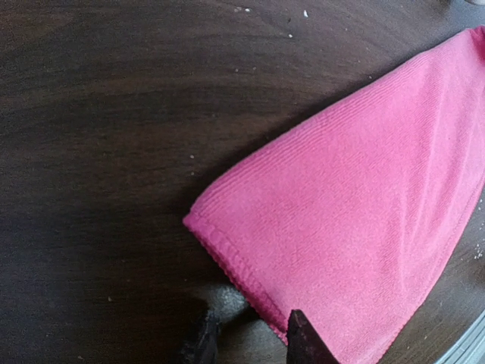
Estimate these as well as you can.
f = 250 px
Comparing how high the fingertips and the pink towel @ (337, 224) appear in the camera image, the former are lower.
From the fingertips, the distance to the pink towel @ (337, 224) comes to 6 cm.
